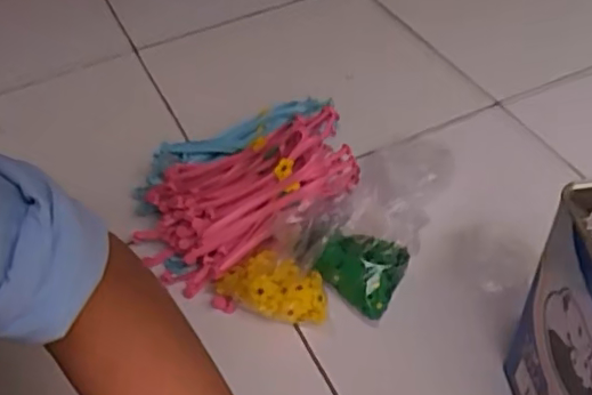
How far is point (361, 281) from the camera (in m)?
0.697
